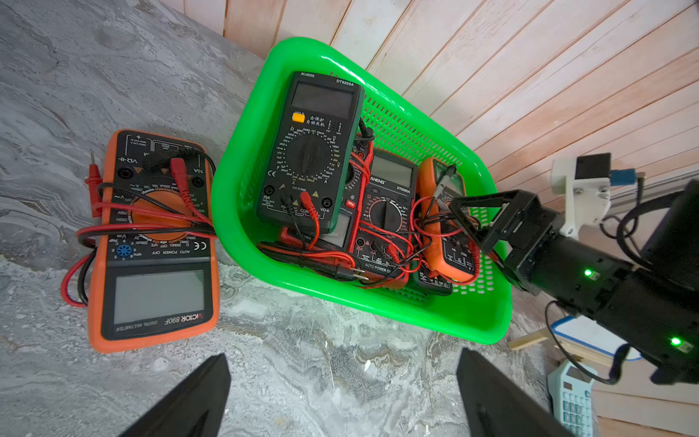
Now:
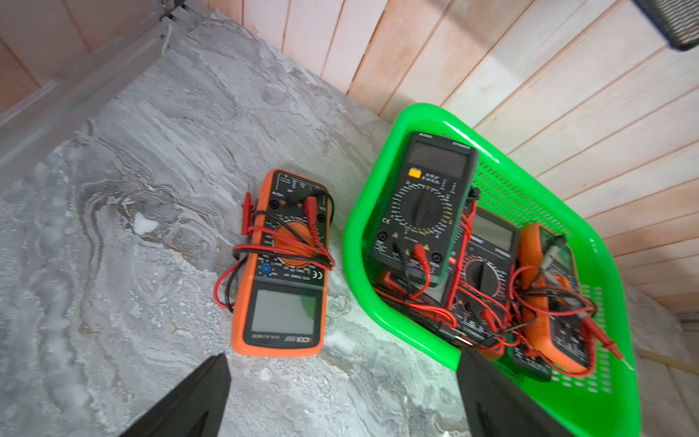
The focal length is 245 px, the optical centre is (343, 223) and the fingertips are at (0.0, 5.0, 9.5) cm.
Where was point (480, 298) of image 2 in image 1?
[384, 235]
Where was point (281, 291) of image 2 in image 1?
[151, 272]
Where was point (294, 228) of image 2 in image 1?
[158, 198]
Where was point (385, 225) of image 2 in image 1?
[271, 179]
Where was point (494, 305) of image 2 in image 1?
[397, 239]
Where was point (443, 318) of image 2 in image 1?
[342, 260]
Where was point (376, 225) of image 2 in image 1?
[261, 179]
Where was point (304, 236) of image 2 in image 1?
[174, 206]
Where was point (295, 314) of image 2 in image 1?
[176, 293]
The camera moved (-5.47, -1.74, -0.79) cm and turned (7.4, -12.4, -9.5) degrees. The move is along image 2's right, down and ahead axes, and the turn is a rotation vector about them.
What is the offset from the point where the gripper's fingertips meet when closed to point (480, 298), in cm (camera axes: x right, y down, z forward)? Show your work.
Same point in image 1: (384, 235)
Lens distortion: small
With the camera's turn undone = (384, 235) rotated by (-7.4, 12.4, 9.5) degrees = (437, 281)
Shift in x = 437 - 480 = -43 px
Pixels from centre = 437 - 343 = 94 px
Depth = (focal length * move right - pixels from centre * move ahead) / shift = (245 * (-5.47) - 94 * (-0.79)) / (-43) = (-1340.15 - (-74.26)) / (-43) = -1265.89 / (-43) = 29.4 cm
Right of the camera: about 16.4 cm
Down from the camera: about 8.4 cm
From the fingertips = (right, down, depth) - fingertips = (16.4, 8.4, 29.4) - (0.0, 5.0, 9.5) = (16.4, 3.4, 19.9) cm
Between the fingers? no
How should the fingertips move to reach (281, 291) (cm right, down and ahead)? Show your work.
Same point in image 1: (151, 272)
Lens distortion: small
With the camera's turn undone = (151, 272) rotated by (-7.4, 12.4, 9.5) degrees = (215, 272)
Shift in x = 215 - 281 = -66 px
Pixels from centre = 215 - 343 = -128 px
Depth = (focal length * move right - pixels from centre * move ahead) / shift = (245 * (-5.47) - (-128) * (-0.79)) / (-66) = (-1340.15 - 101.12) / (-66) = -1441.27 / (-66) = 21.8 cm
Right of the camera: about -5.5 cm
Down from the camera: about 5.7 cm
From the fingertips = (right, down, depth) - fingertips = (-5.5, 5.7, 21.8) - (0.0, 5.0, 9.5) = (-5.5, 0.7, 12.3) cm
Between the fingers? no
